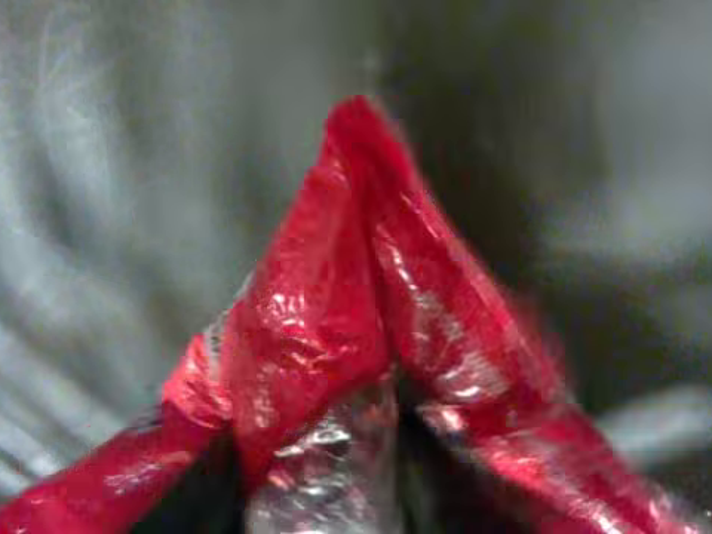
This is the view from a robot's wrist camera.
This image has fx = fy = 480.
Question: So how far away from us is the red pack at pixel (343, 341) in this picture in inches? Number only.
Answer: 3.3

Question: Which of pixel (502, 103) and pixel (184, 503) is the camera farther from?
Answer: pixel (502, 103)

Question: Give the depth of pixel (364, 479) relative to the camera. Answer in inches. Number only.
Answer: 3.3

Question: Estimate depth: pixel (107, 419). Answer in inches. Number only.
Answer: 6.6

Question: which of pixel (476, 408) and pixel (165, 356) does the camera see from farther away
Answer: pixel (165, 356)

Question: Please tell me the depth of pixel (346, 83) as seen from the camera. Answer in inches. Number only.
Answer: 4.1

